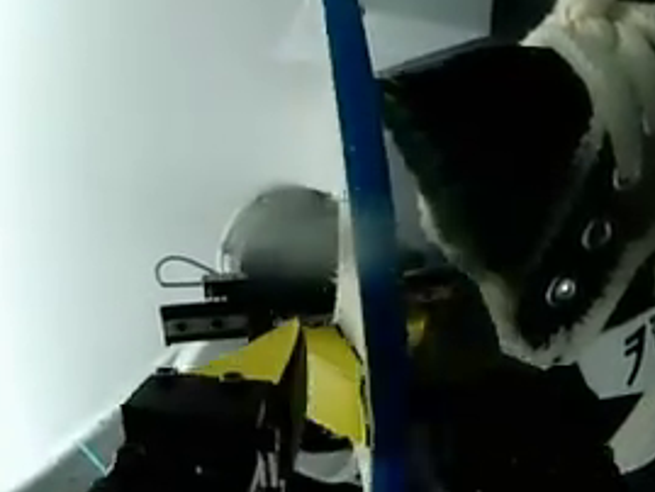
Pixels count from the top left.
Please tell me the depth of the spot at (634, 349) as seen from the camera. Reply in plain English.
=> In this image, the depth of the spot at (634, 349) is roughly 13.9 cm.
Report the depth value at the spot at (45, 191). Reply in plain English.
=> From the viewpoint of this photo, the spot at (45, 191) is 155.8 cm away.
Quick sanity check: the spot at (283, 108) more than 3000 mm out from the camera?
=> no
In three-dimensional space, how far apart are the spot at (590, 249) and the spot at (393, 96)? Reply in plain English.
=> The real-world distance between the spot at (590, 249) and the spot at (393, 96) is approximately 6.8 cm.
